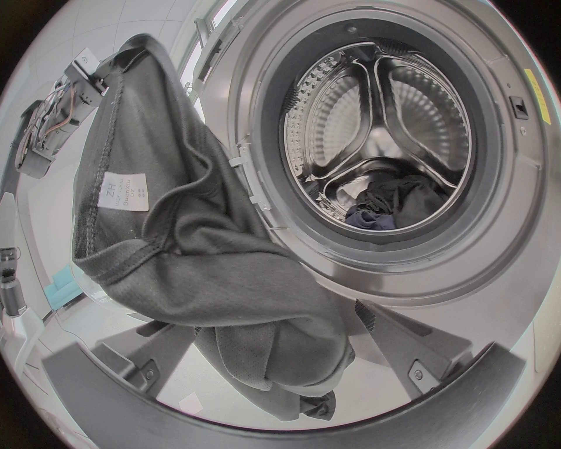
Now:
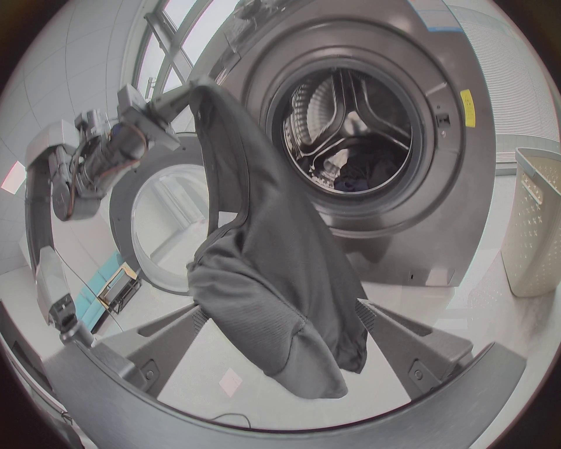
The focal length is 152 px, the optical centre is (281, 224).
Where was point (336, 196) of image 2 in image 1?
[345, 232]
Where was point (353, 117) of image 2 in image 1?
[379, 137]
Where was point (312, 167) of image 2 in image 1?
[322, 194]
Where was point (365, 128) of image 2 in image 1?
[394, 150]
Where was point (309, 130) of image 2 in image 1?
[325, 147]
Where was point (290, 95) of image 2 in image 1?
[295, 79]
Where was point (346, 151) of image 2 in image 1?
[367, 178]
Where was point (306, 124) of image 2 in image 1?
[322, 139]
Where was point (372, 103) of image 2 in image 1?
[404, 114]
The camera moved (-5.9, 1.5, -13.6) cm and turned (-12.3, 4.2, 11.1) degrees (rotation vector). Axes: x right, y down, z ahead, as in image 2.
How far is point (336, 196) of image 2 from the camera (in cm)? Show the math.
In image 1: (345, 232)
Lens distortion: small
With the camera's turn undone = (345, 232) rotated by (12.3, -4.2, -11.1) degrees = (331, 188)
Parallax in y = 188 - 196 = -8 px, too small to triangulate
Depth ~ 38.5 cm
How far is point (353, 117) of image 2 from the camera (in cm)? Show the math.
In image 1: (379, 137)
Lens distortion: too large to triangulate
Depth ~ 39.4 cm
